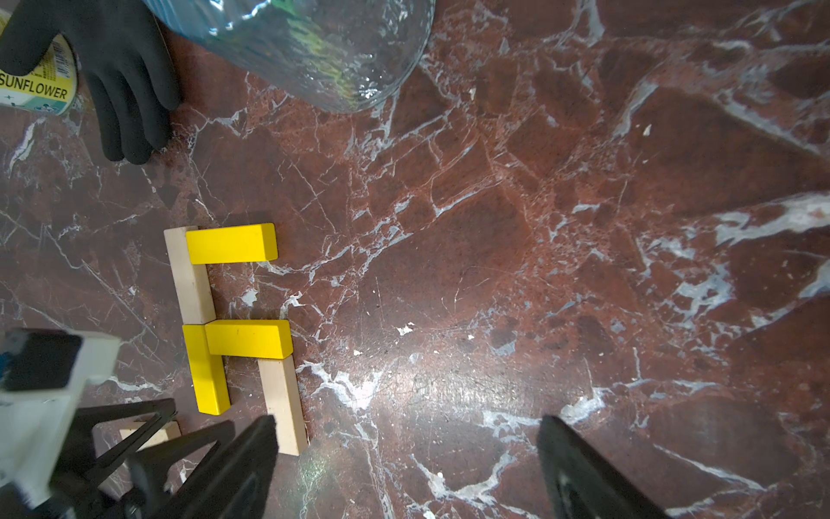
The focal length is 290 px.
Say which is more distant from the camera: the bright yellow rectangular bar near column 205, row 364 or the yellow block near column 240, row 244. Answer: The bright yellow rectangular bar.
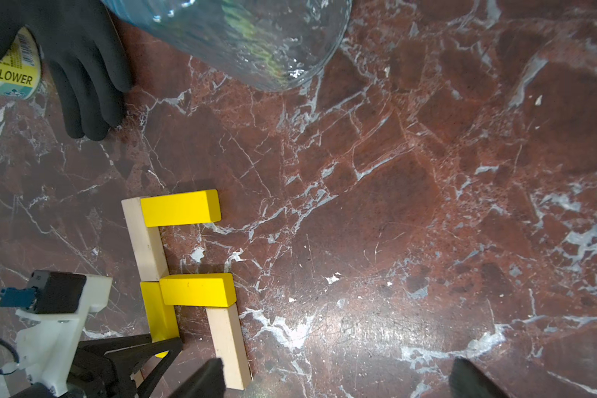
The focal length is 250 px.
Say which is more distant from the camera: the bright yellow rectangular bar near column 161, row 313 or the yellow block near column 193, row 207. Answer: The bright yellow rectangular bar.
